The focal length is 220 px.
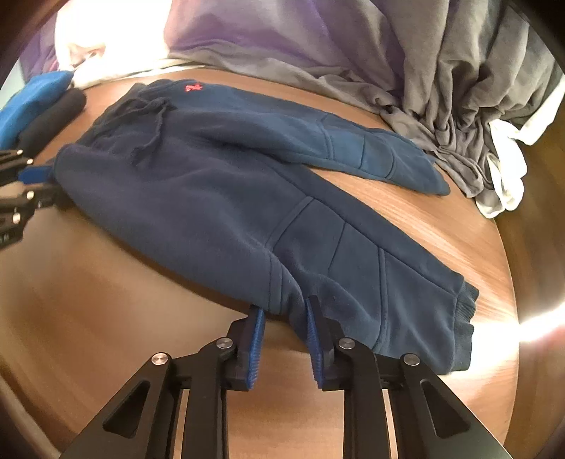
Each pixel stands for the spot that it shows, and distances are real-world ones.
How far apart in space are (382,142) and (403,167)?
0.04 metres

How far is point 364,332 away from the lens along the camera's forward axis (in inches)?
4.67

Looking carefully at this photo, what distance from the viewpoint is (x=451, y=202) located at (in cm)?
25.3

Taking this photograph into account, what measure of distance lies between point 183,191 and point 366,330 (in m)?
0.15

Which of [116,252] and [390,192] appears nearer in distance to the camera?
[116,252]

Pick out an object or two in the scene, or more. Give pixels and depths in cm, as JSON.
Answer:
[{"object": "wooden table", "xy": [106, 282], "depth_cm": 11.4}]

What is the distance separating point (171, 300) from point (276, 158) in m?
0.14

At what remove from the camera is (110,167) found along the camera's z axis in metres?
0.14

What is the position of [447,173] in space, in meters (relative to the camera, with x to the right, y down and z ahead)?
(0.297, -0.121, 0.302)

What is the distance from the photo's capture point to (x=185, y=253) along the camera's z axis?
0.12 m

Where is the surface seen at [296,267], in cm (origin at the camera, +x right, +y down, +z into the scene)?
(0.7, 1.7, 13.4)

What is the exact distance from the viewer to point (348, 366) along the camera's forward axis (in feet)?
0.21

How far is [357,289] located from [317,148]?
13.5 centimetres

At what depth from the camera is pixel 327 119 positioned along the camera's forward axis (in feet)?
0.80

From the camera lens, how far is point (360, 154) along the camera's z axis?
0.21 metres

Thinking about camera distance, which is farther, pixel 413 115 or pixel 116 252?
pixel 413 115

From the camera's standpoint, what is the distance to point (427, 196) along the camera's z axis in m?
0.24

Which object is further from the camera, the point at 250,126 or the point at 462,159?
the point at 462,159
